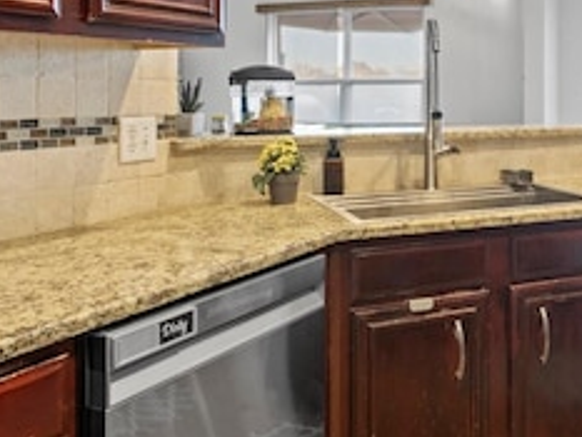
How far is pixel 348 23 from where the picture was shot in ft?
22.5

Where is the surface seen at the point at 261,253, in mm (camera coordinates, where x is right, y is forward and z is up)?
(-50, 1646, -68)

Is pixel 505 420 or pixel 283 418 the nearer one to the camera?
pixel 283 418

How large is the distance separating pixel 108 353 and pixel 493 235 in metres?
1.07

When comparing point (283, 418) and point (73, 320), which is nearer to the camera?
point (73, 320)

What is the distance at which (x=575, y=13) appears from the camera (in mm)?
5508

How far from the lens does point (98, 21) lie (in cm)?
155

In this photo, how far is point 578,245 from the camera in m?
2.02

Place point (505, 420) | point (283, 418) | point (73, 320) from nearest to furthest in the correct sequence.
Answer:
point (73, 320) → point (283, 418) → point (505, 420)

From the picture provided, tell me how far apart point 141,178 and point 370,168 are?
0.79 metres

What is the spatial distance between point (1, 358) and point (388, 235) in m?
0.96

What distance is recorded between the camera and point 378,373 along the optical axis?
6.40 feet

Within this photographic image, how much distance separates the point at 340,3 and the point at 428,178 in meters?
4.67

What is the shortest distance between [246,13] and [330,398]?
6.09 metres

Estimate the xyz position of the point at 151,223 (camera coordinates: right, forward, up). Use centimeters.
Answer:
(-34, 204, 0)

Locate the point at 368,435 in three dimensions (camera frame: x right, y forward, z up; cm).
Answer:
(22, 197, -55)

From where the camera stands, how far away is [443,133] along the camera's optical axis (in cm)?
251

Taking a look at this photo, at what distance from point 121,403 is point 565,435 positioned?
1.38 metres

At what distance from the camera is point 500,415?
2.07 metres

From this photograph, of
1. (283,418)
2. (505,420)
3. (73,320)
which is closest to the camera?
(73,320)

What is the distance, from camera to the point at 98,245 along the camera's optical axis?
179cm

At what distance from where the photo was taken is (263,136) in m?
2.38
